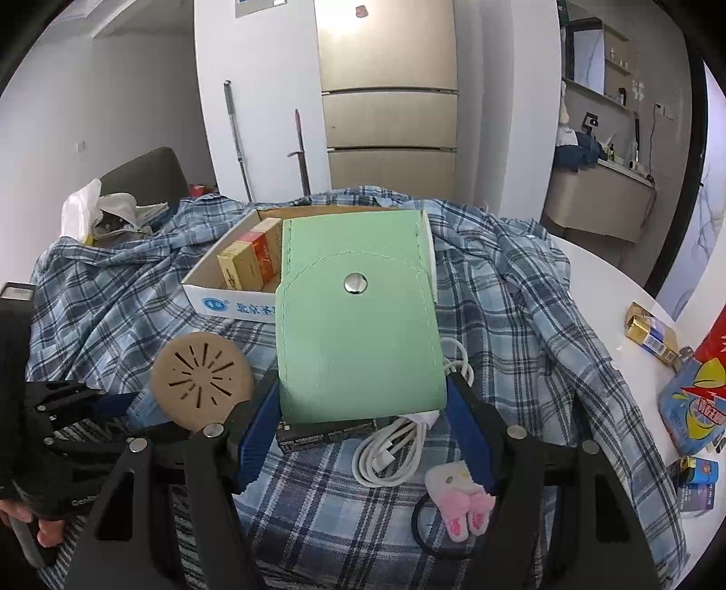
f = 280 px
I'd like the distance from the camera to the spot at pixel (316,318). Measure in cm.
11.6

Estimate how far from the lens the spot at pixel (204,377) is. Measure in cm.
17.7

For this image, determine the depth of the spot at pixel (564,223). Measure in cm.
111.4

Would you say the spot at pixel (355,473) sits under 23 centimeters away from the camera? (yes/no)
Yes.

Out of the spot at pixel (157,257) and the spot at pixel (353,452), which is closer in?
spot at pixel (353,452)

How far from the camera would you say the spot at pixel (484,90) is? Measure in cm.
107.0

